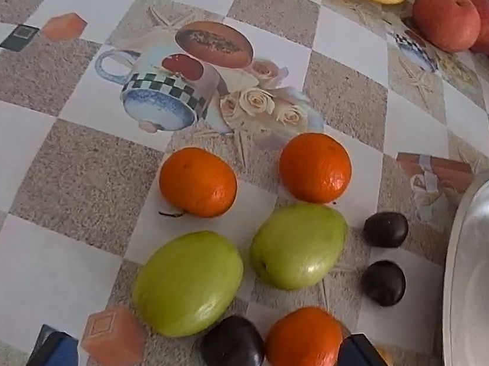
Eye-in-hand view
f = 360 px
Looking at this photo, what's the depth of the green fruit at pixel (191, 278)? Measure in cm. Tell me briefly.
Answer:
The z-distance from the camera to the green fruit at pixel (191, 278) is 14.3 centimetres.
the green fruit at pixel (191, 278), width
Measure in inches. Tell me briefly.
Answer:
To grasp the green fruit at pixel (191, 278), the gripper must open about 1.9 inches.
